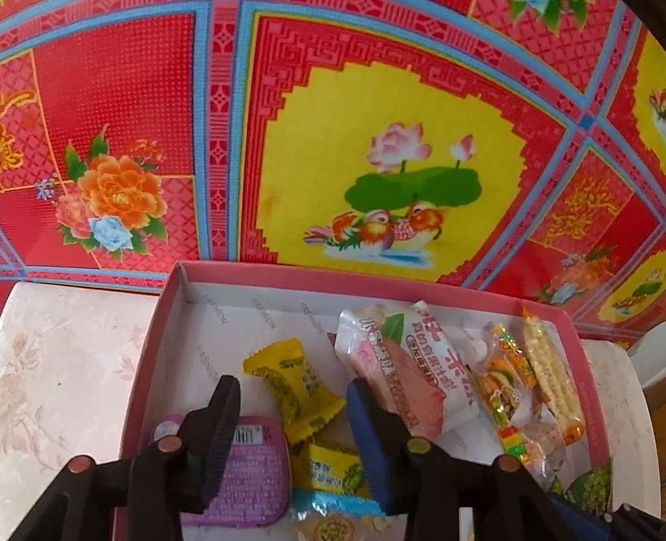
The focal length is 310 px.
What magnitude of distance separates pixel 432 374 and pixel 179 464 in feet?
0.37

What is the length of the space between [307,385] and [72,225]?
0.14 meters

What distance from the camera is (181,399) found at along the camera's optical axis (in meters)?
0.12

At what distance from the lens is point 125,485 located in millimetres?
52

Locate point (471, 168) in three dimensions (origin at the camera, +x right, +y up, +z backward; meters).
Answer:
(0.058, 0.043, -0.117)

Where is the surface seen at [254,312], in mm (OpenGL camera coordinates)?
(-42, -22, -162)

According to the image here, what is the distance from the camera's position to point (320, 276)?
156 millimetres

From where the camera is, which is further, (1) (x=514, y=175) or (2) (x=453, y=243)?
(2) (x=453, y=243)

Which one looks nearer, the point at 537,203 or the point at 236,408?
the point at 236,408

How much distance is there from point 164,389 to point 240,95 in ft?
0.41

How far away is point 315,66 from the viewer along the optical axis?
0.276 feet

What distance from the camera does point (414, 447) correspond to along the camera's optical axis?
73mm

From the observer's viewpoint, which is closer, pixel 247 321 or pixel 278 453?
pixel 278 453

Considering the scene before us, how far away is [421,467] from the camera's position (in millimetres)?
65

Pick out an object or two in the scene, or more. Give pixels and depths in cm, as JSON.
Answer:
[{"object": "pale table", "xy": [49, 390], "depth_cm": 10.0}]

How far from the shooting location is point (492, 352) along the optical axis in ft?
0.54

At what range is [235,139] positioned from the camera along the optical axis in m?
0.10

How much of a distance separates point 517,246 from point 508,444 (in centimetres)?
11.0
